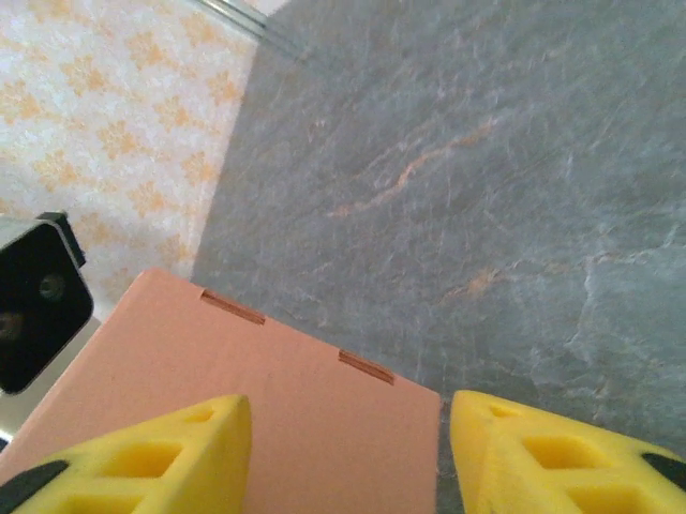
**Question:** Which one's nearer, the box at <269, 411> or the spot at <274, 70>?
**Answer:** the box at <269, 411>

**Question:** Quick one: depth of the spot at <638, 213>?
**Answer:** ~7.4 inches

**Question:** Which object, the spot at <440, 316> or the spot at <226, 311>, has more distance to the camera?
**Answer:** the spot at <440, 316>

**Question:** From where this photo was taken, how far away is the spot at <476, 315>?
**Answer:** ~9.6 inches

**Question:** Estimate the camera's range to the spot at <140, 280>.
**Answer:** ~4.6 inches

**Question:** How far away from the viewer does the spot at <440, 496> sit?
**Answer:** ~9.1 inches

